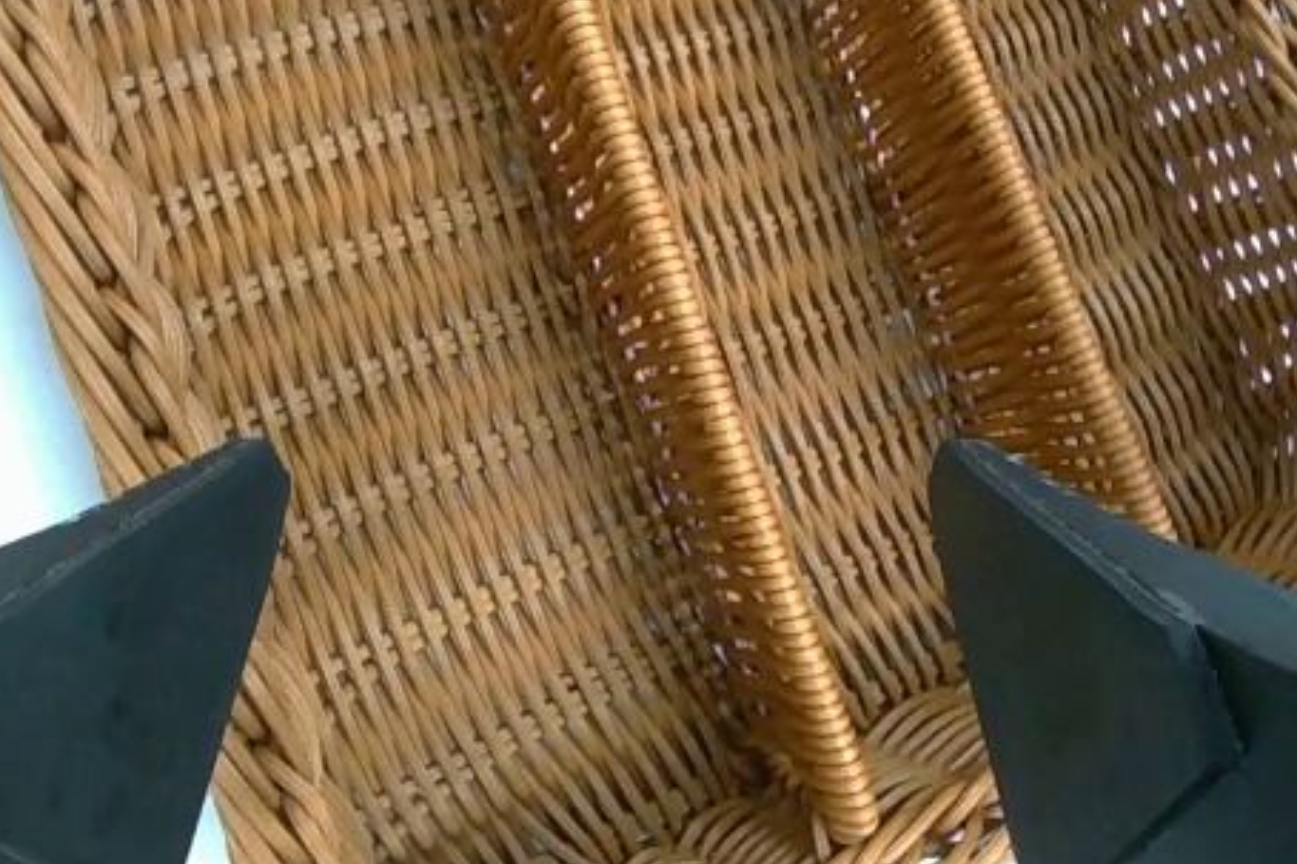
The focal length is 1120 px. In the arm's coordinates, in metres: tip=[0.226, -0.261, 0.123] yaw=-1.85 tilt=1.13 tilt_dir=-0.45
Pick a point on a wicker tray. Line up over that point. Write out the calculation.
Wicker tray: pixel (61, 186)
Going straight down, the gripper lands at: (458, 512)
Error right in the image ~ -0.077 m
Error up in the image ~ 0.049 m
Image right, in the arm's axes = (cos(yaw), sin(yaw)) = (cos(-1.85), sin(-1.85)) = (-0.276, -0.961)
Image up, in the arm's axes = (-sin(yaw), cos(yaw)) = (0.961, -0.276)
Move = error right * image right + error up * image up = -0.077 * (-0.276, -0.961) + 0.049 * (0.961, -0.276) = (0.068, 0.060) m
Goal = tip + move = (0.226, -0.261) + (0.068, 0.060) = (0.294, -0.201) m
Distance to move = sqrt(0.068**2 + 0.060**2) = 0.091 m
Lined up to begin with (within 0.02 m)? 0.091 >= 0.02, so no
